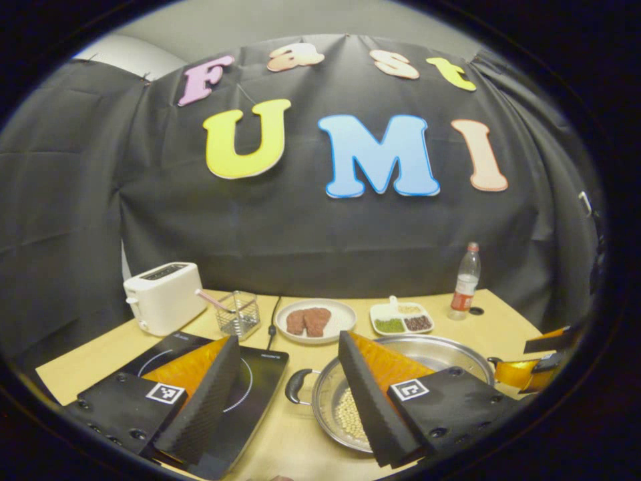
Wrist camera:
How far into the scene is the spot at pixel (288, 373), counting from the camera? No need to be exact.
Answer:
34 centimeters
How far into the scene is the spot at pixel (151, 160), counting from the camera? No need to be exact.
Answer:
66 centimeters
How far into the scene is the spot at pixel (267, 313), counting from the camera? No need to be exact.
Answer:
59 centimeters
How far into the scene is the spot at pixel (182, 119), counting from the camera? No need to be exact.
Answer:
64 centimeters
